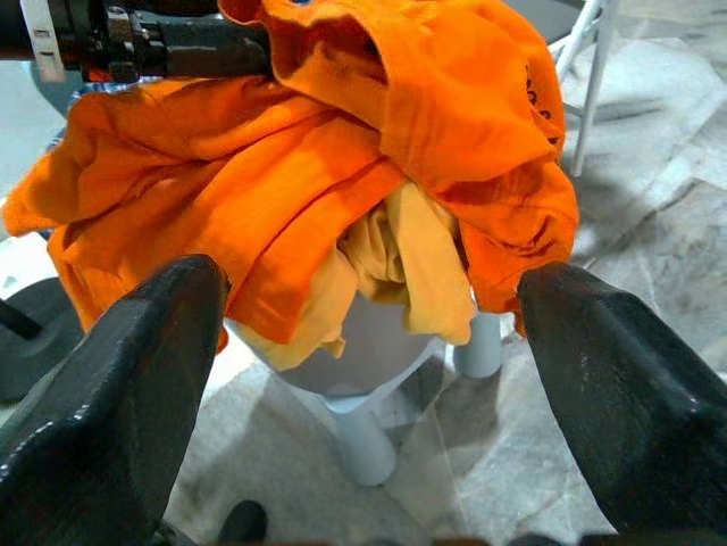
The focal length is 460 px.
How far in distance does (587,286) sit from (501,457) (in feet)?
2.44

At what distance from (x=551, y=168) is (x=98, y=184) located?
0.815 ft

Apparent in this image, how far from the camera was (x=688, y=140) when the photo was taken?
1.08m

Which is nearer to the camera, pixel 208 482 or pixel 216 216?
pixel 216 216

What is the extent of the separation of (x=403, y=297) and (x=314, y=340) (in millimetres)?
58

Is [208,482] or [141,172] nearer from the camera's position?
[141,172]

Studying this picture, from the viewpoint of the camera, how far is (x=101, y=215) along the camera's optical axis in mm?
268

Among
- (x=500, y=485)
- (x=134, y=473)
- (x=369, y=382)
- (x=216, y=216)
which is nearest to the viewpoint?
(x=134, y=473)

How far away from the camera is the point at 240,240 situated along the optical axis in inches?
9.35

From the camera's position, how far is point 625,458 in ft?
0.22

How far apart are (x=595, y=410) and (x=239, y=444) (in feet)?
2.69

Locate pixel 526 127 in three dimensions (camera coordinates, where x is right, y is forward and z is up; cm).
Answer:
(8.0, 22.8, 7.0)

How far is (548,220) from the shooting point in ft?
0.79

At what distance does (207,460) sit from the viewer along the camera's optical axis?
78.9cm

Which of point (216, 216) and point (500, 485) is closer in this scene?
point (216, 216)

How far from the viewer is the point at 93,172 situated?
0.26 metres

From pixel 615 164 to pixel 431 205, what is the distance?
1003 millimetres

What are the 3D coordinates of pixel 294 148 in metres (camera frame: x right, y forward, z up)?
(-0.038, 0.250, 0.065)

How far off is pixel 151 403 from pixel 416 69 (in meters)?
0.19

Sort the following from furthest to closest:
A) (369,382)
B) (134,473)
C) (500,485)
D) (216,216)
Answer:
(500,485), (369,382), (216,216), (134,473)

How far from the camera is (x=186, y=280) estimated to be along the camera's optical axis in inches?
3.22

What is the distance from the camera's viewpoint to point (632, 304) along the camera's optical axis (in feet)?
0.23

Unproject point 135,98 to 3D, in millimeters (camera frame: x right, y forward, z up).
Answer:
(-127, 252, 94)
